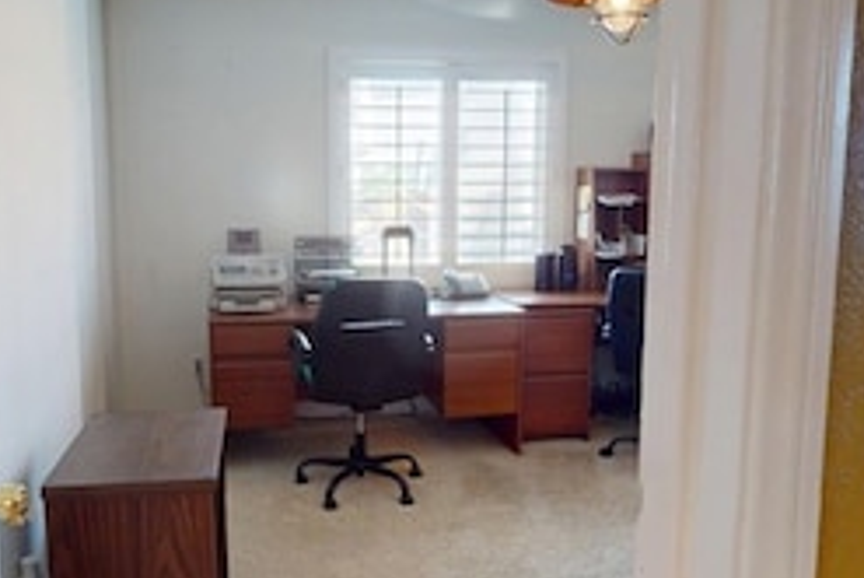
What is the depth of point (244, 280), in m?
3.816
